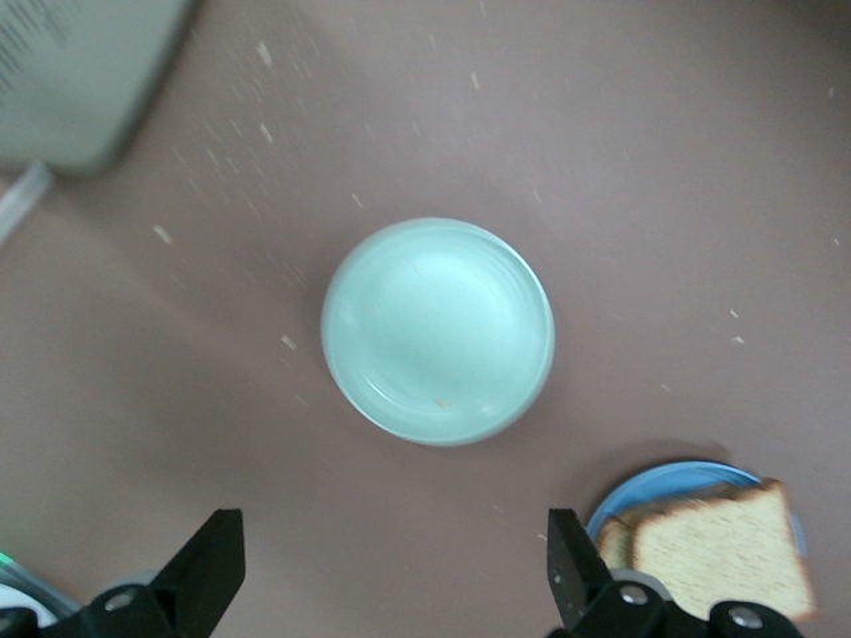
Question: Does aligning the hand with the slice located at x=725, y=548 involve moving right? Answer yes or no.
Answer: Yes

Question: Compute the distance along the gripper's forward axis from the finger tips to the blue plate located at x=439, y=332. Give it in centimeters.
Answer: About 31.1 centimeters

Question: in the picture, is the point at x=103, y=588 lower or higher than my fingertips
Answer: Lower

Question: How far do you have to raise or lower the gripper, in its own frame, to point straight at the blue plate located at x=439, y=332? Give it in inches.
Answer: 1.1 inches up

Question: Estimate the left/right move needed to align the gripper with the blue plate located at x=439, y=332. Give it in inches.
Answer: 0.7 inches to the right

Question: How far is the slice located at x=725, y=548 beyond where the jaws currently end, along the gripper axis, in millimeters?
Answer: About 281 millimeters

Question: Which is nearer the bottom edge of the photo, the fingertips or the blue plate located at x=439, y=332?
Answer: The fingertips

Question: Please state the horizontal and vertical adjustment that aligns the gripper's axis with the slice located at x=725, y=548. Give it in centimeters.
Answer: 27.5 centimeters to the right; 16.4 centimeters down

